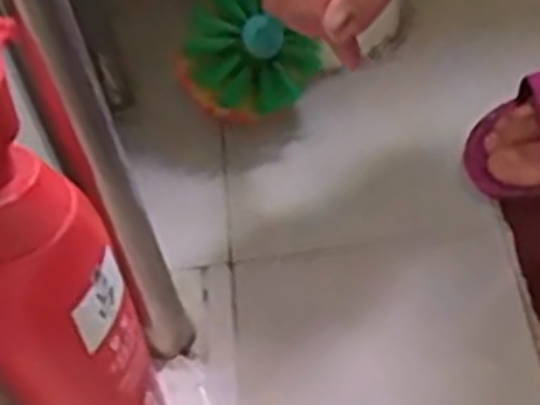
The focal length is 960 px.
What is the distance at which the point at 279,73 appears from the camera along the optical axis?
617 millimetres

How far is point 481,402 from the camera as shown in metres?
0.49

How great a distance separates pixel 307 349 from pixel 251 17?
214 mm

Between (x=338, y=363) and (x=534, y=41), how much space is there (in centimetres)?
37.1

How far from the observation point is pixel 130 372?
43.4cm

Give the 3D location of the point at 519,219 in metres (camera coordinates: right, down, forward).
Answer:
(0.152, 0.011, 0.574)

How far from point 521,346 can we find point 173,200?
0.24 meters

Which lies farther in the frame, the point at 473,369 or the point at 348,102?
the point at 348,102

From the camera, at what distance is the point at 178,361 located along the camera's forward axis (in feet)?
1.74

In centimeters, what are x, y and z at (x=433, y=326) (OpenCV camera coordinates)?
(9.2, 7.0, 53.4)

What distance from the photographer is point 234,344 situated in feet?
1.76

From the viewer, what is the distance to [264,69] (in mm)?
614

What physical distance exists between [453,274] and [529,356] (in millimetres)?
74

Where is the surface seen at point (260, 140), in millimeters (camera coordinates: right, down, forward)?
(-6, -42, 658)

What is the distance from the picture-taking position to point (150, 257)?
0.50 metres

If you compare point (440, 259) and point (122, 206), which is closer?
point (122, 206)

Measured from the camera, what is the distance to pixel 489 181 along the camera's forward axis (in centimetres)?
59.8

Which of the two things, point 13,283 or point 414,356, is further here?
point 414,356

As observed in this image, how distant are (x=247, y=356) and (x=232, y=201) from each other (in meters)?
0.12

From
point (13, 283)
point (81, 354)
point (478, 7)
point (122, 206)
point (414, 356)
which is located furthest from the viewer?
point (478, 7)

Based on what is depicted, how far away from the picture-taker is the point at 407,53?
715 millimetres

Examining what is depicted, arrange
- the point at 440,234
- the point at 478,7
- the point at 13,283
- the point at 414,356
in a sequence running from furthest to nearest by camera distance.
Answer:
1. the point at 478,7
2. the point at 440,234
3. the point at 414,356
4. the point at 13,283

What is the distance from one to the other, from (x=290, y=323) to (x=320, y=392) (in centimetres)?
5.0
